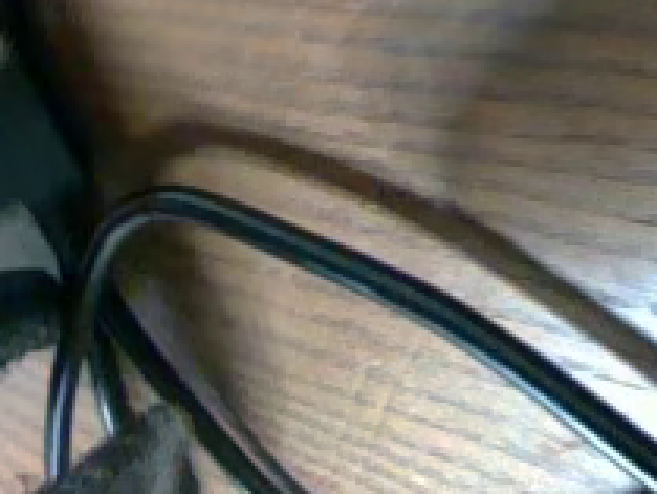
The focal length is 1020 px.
far object the point at (114, 470) vs the point at (224, 130): The point at (224, 130).
how much farther the point at (143, 325) is than the point at (218, 23): 48 mm.
range to the point at (403, 262): 118 mm.
camera-to-point at (479, 407) distance: 121 mm.
viewer distance to the point at (234, 376): 156 mm.
